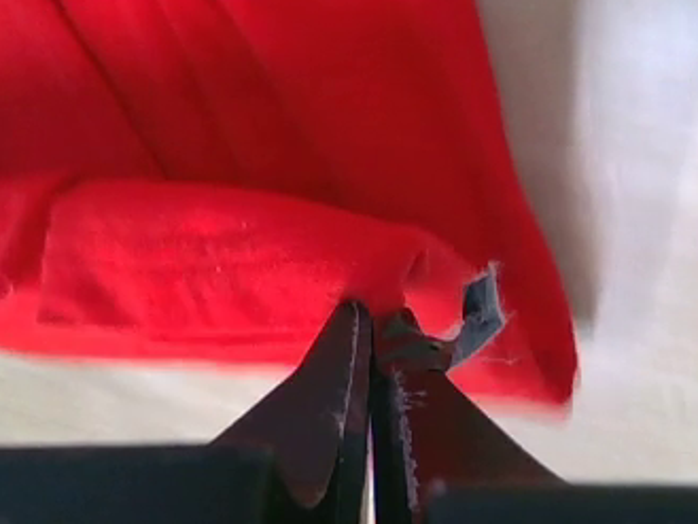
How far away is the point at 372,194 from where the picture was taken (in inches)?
9.56

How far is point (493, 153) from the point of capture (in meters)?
0.23

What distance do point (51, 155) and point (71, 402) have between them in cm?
19.4

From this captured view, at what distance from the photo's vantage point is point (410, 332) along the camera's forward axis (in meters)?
0.12

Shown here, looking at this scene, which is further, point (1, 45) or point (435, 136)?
point (1, 45)

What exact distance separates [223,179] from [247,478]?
23.0 cm

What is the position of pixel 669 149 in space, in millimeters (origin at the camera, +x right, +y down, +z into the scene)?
(83, -29, 210)

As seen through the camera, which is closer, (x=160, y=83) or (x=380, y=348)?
(x=380, y=348)

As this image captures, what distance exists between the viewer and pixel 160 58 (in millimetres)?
249

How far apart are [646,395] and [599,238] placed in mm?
65

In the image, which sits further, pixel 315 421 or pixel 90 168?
pixel 90 168

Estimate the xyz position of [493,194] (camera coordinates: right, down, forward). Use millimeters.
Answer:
(41, -19, 232)

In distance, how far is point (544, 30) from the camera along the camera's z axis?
203 millimetres

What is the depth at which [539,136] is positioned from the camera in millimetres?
223

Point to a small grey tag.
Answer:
(480, 310)

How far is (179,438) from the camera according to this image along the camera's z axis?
42.0cm

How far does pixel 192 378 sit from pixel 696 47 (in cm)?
26.4

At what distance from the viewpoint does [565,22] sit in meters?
0.20
